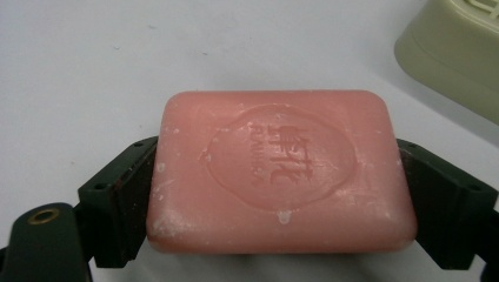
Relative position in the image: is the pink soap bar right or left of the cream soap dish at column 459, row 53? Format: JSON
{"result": "left"}
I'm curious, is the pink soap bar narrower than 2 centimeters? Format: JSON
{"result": false}
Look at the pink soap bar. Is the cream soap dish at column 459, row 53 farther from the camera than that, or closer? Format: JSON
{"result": "farther"}
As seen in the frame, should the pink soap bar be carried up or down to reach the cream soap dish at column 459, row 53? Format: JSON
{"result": "up"}
